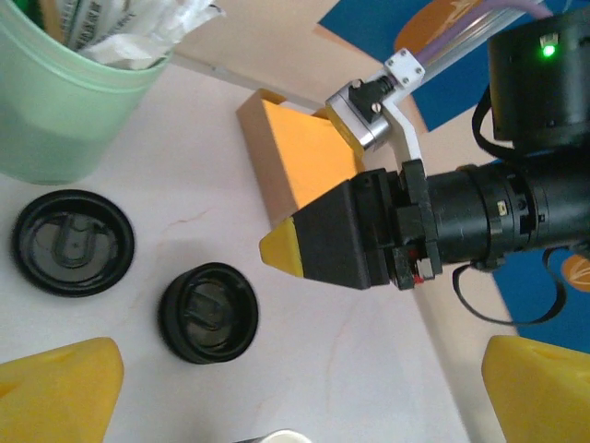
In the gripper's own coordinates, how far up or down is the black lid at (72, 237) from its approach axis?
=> 7.2 centimetres down
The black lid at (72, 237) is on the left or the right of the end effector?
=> Left
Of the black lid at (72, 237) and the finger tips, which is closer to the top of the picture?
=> The black lid at (72, 237)
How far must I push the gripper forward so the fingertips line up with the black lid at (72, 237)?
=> About 19.7 centimetres
